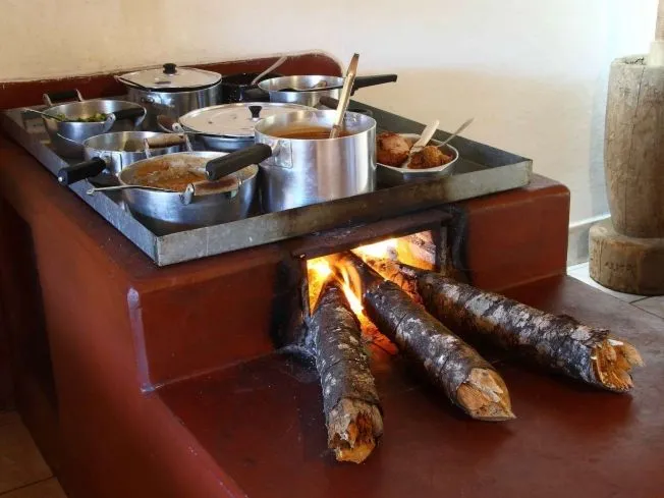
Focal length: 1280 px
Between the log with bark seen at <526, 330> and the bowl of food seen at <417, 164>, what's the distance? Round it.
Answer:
Roughly 0.6 m.
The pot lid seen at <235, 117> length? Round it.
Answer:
Roughly 0.3 m.
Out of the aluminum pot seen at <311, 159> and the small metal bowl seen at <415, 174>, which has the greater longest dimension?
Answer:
The aluminum pot.
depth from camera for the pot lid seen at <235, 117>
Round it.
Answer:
Roughly 3.1 m.
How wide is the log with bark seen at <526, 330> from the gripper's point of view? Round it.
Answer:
Roughly 0.1 m.
